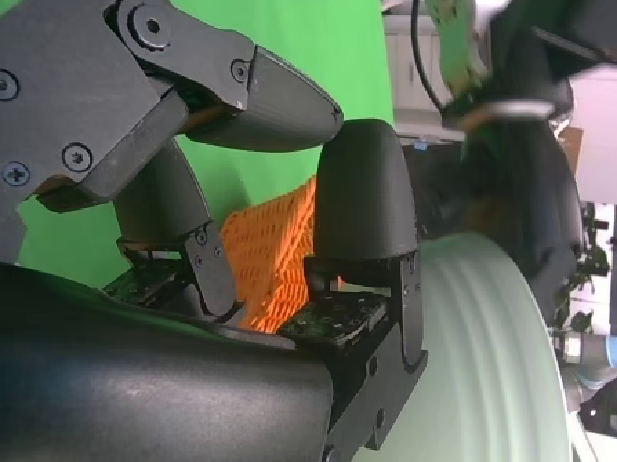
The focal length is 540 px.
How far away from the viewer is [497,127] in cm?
29.5

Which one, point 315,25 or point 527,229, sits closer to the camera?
point 527,229

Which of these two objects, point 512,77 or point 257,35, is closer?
point 512,77

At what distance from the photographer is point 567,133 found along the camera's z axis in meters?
2.40

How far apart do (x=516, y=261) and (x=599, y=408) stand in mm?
6475

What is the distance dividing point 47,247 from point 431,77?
7.325 feet

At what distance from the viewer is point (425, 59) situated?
7.479 ft

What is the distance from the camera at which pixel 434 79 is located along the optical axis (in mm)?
2327

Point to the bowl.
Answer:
[483,414]

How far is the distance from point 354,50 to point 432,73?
5.677 ft

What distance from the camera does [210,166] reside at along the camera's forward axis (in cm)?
45.3

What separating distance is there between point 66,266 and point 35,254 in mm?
25

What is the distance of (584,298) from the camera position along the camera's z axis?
202.73 inches

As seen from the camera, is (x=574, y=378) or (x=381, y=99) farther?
(x=574, y=378)

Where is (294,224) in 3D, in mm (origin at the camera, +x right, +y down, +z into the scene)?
(-10, -5, 427)

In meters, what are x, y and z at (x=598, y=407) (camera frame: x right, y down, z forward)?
(3.180, 1.940, 5.643)

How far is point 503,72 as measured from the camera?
11.13 inches

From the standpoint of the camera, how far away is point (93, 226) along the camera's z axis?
34.3cm
